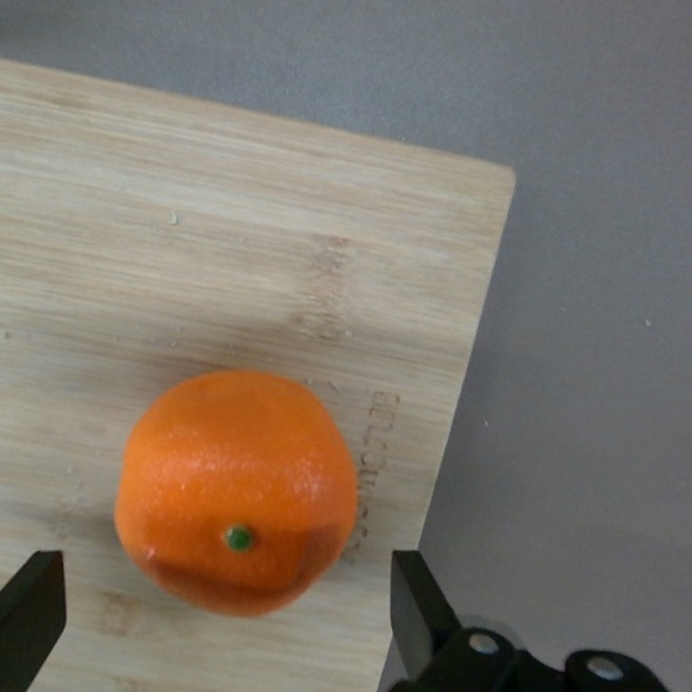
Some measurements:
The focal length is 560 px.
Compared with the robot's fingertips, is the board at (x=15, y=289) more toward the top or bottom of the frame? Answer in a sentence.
The board at (x=15, y=289) is closer to the top edge than the robot's fingertips.

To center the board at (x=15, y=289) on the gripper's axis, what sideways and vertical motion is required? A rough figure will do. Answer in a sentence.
The sideways and vertical offset from the gripper's axis to the board at (x=15, y=289) is 8 centimeters to the left and 8 centimeters up.

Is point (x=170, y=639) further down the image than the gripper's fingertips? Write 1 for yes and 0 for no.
1.

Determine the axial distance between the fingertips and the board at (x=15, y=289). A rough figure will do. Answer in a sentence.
Moving straight along its axis, the tool tip reaches the level of the board at (x=15, y=289) after 4 centimeters.

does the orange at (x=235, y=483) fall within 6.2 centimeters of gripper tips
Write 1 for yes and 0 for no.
1

